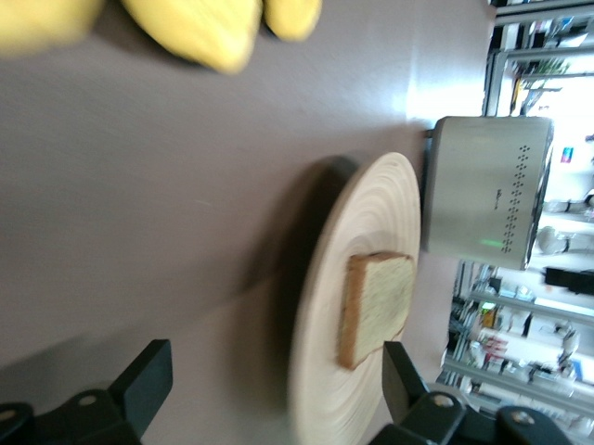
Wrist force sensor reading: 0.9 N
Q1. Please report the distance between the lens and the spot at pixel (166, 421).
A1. 199 mm

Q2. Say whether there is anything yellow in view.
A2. Yes, there are yellow objects at the top edge of the photo.

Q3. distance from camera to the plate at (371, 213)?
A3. 334 mm

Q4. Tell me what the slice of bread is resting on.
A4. On a round, light wooden plate.

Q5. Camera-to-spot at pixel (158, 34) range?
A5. 138 mm

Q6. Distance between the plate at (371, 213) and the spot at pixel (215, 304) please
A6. 176 mm

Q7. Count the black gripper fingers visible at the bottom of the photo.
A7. Two gripper fingers.

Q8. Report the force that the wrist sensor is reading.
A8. The wrist force sensor reads 0.9 N.

